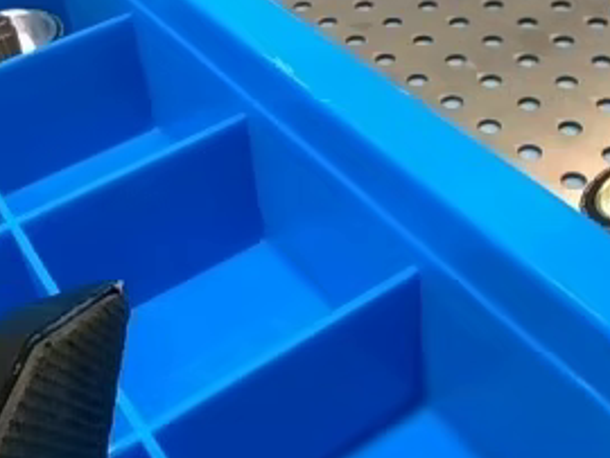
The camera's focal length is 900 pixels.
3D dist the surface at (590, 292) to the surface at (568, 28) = 19 cm.
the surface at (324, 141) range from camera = 15 cm.
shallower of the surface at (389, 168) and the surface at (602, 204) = The surface at (389, 168).
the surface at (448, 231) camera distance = 13 cm.
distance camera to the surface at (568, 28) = 28 cm.
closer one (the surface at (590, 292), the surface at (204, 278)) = The surface at (590, 292).
